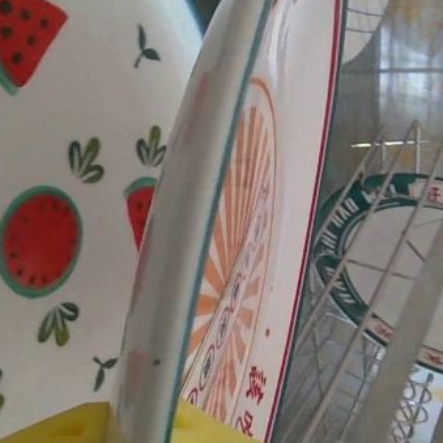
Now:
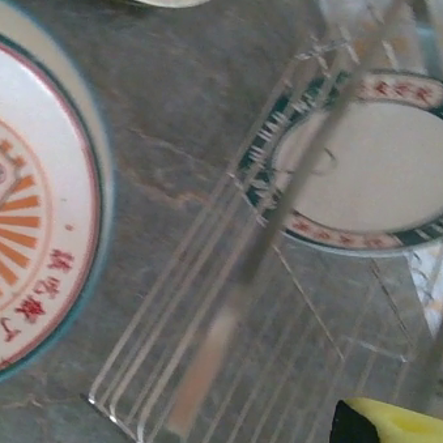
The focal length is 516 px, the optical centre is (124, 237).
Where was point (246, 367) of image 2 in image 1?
out of view
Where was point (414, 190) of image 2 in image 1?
out of view
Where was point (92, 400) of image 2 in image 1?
out of view
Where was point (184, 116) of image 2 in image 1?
hidden
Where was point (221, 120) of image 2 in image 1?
hidden
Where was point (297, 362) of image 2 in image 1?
out of view
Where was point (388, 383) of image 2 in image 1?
out of view
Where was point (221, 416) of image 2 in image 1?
out of view
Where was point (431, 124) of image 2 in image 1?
out of view
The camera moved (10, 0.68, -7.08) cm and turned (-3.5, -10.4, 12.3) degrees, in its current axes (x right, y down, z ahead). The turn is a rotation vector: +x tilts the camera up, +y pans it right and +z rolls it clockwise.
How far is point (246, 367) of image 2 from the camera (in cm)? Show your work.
Match in image 1: out of view, so can't triangulate
Depth ≈ 46.4 cm
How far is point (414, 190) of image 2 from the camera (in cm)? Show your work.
Match in image 1: out of view, so can't triangulate
Depth ≈ 35.0 cm
